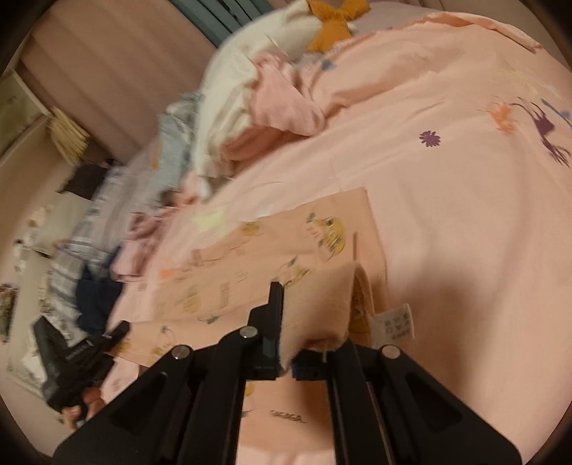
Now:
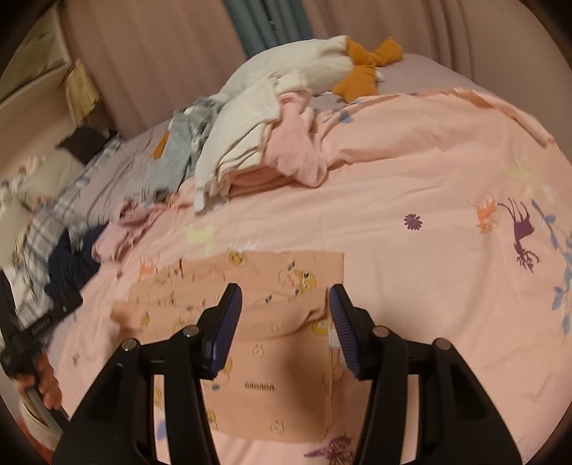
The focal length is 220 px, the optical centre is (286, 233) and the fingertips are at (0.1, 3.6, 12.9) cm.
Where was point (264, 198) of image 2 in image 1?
[266, 162]
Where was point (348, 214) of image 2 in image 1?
[358, 149]
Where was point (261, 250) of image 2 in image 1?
[275, 212]
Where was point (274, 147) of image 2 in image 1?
[260, 104]
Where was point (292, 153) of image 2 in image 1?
[281, 104]
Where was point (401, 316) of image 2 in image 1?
[451, 237]
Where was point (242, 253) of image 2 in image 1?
[256, 221]
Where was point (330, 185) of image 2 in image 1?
[331, 128]
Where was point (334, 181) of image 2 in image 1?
[335, 124]
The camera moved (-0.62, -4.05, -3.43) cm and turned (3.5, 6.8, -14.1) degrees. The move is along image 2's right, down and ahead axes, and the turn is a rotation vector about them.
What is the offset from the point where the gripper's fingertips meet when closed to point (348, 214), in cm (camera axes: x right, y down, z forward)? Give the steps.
Match in image 1: (358, 149)
Lens distortion: too large to triangulate
Estimated depth ≈ 29.7 cm
Right of the camera ≈ 8.6 cm
Down from the camera ≈ -2.7 cm
Offset = (right, down, depth) − fingertips = (8.6, -2.7, 29.7) − (0.1, 3.6, 12.9) = (8.5, -6.3, 16.8) cm
If I closed now, would that point be between the fingertips? no
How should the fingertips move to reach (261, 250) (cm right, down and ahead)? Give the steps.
Match in image 1: (275, 212)
Lens distortion: small
Without the rotation = (275, 212) rotated by (-3.5, -6.8, 14.1) degrees = (253, 220)
Disparity in y = 220 − 250 = -30 px
Pixels from centre = 220 − 233 = -13 px
Depth = (focal length × move down − pixels from centre × move ahead) / disparity = (220 × (-4.05) − (-13) × (-3.43)) / (-30) = (-891 − 44.59) / (-30) = -935.59 / (-30) = 31.2 cm
Right of the camera = (x − centre x) × depth / focal length = (261 − 286) × 31.2 / 220 = -3.5 cm
Down from the camera = (y − centre y) × depth / focal length = (250 − 233) × 31.2 / 220 = 2.4 cm
Offset = (right, down, depth) − fingertips = (-3.5, 2.4, 31.2) − (0.1, 3.6, 12.9) = (-3.6, -1.2, 18.3) cm
If I closed now, would that point be between the fingertips? no
